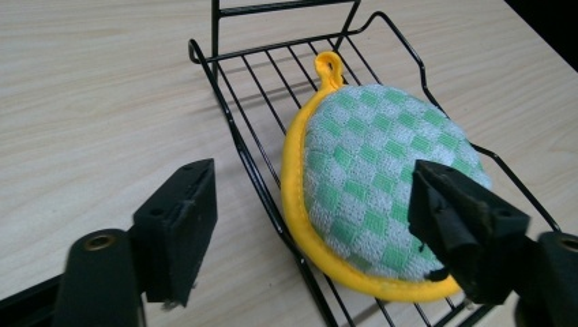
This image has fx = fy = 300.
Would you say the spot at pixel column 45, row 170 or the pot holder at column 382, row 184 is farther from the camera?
spot at pixel column 45, row 170
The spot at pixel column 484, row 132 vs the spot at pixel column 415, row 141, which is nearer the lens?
spot at pixel column 415, row 141
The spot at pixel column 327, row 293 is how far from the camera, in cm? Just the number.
17.4
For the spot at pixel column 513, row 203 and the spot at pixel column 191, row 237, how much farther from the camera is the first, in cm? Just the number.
16.0
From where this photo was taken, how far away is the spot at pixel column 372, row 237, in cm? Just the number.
12.7
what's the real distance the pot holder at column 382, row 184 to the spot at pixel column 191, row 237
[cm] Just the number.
9.3
